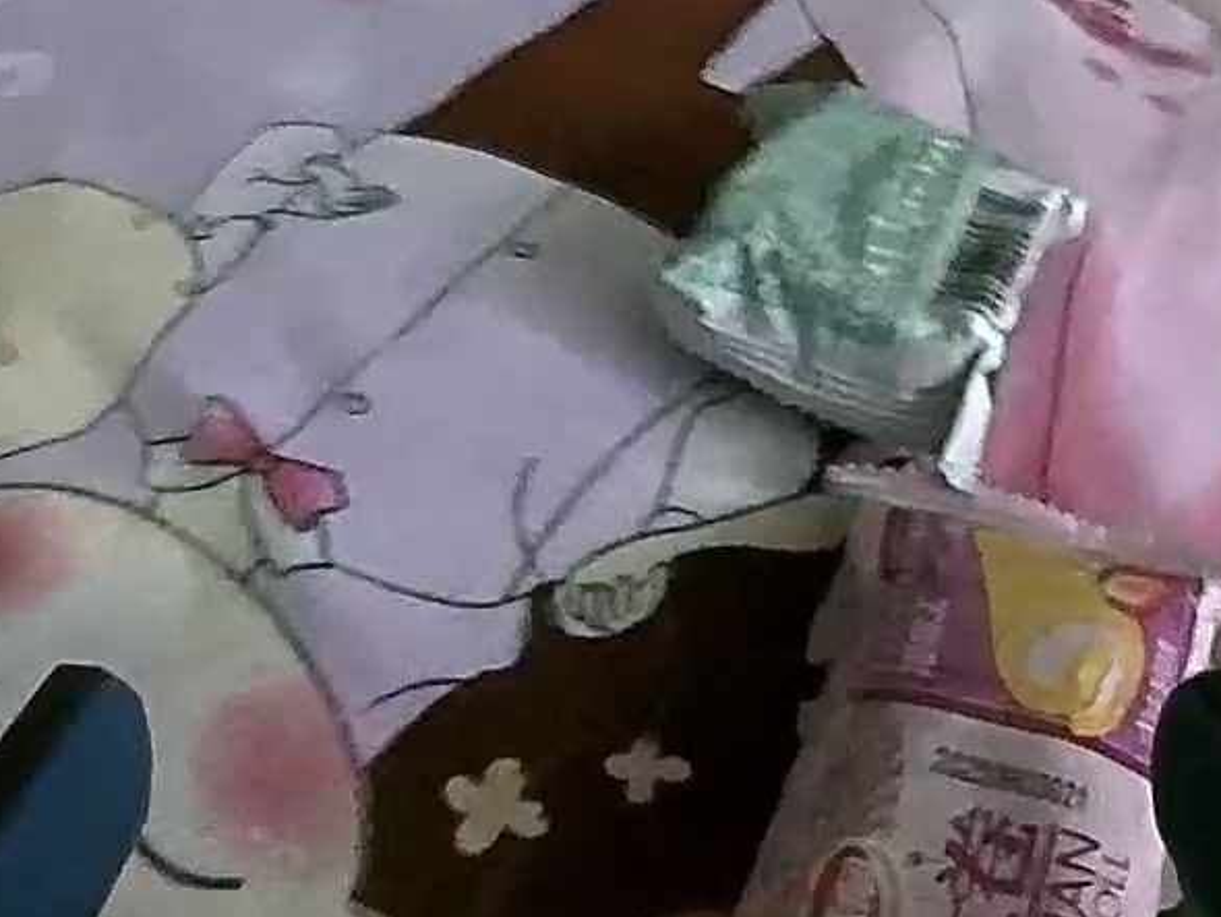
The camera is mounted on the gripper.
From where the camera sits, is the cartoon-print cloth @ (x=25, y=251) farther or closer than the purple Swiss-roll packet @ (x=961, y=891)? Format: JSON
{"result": "farther"}
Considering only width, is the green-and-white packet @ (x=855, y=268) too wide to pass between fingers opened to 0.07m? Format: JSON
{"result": false}
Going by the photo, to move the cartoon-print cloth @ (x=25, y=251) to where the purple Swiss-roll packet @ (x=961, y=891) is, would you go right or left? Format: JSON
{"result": "right"}
